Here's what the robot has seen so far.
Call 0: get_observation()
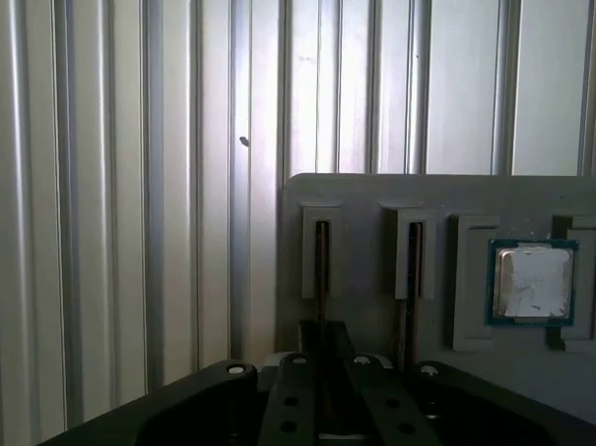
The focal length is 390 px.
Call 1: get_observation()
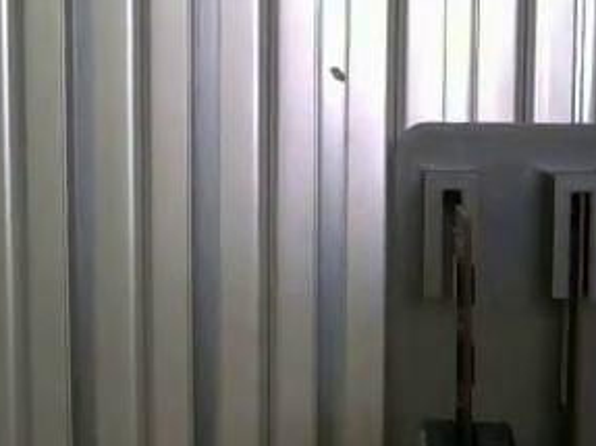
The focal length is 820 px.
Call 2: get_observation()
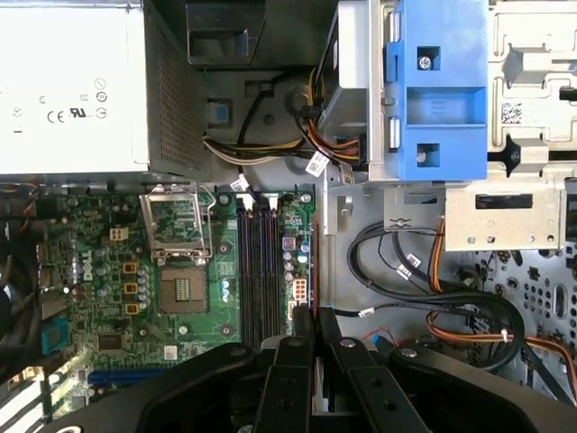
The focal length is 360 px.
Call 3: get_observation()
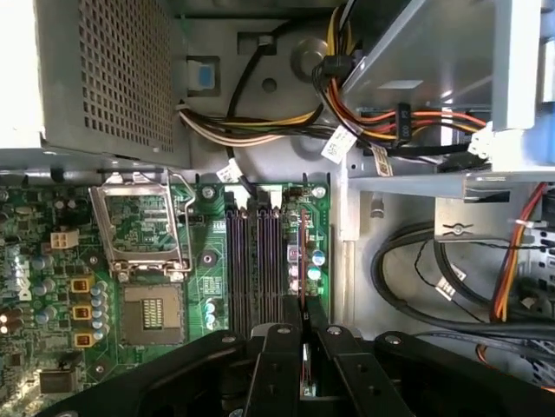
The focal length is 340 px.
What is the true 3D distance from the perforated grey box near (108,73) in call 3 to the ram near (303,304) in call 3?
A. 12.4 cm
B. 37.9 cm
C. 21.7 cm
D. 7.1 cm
A. 12.4 cm

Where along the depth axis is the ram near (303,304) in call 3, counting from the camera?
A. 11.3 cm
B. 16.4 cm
B. 16.4 cm

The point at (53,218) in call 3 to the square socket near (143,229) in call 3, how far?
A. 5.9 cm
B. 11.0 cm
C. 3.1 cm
A. 5.9 cm

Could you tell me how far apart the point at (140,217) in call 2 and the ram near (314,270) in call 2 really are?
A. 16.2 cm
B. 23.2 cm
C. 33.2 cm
A. 16.2 cm

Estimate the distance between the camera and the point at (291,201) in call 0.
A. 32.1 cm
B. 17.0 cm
B. 17.0 cm

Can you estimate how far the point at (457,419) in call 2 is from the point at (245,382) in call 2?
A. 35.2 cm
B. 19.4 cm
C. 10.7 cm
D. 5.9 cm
D. 5.9 cm

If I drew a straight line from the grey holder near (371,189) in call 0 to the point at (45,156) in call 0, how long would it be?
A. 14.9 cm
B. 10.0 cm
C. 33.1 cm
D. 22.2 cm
A. 14.9 cm

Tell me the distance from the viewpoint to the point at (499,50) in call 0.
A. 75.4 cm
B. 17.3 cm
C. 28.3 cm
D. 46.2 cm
B. 17.3 cm

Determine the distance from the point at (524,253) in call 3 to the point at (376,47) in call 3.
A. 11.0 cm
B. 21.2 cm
B. 21.2 cm

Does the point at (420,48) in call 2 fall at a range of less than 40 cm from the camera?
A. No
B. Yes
B. Yes

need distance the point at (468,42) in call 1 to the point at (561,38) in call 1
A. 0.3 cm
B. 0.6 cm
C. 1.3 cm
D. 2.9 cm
D. 2.9 cm

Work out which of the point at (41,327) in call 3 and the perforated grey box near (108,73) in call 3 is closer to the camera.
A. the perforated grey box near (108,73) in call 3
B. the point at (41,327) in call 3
A. the perforated grey box near (108,73) in call 3

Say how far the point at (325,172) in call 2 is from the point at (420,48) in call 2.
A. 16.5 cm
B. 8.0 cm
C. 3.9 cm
A. 16.5 cm

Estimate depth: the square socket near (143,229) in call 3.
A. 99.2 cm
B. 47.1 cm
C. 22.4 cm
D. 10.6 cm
C. 22.4 cm

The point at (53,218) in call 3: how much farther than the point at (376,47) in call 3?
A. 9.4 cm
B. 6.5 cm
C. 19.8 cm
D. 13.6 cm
A. 9.4 cm

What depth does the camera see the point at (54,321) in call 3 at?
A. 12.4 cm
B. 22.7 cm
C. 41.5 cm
B. 22.7 cm

